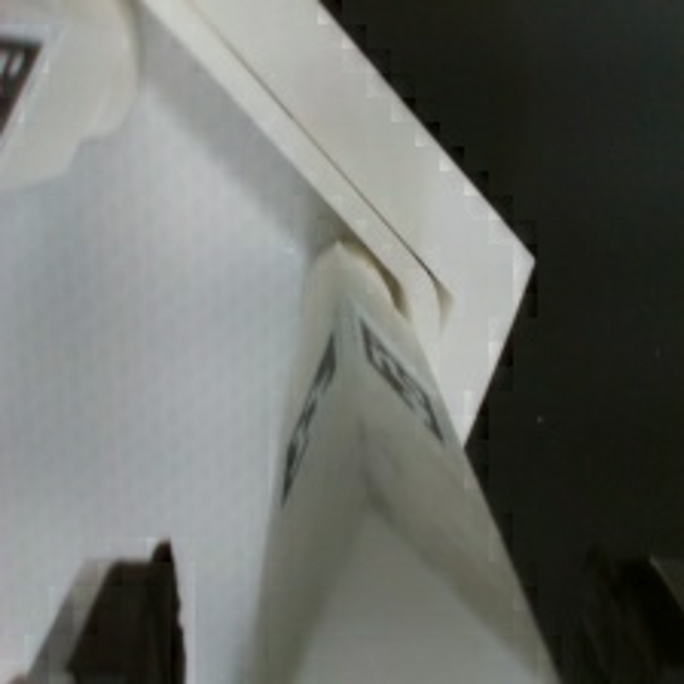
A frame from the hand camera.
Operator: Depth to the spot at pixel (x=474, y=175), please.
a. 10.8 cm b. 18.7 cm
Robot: b. 18.7 cm
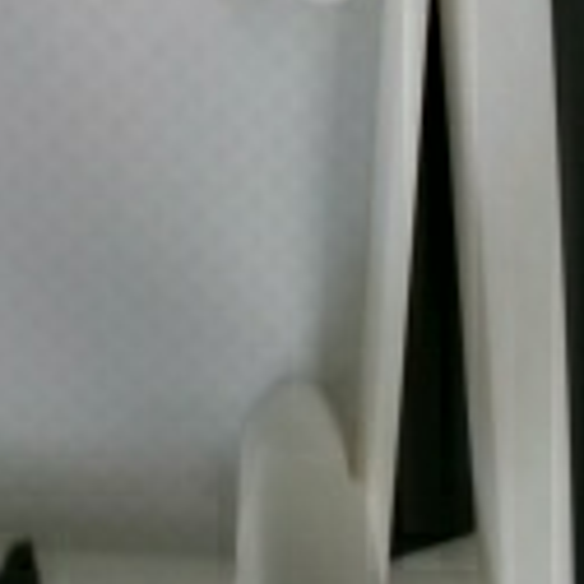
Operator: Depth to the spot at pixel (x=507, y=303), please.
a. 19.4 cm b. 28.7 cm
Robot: a. 19.4 cm
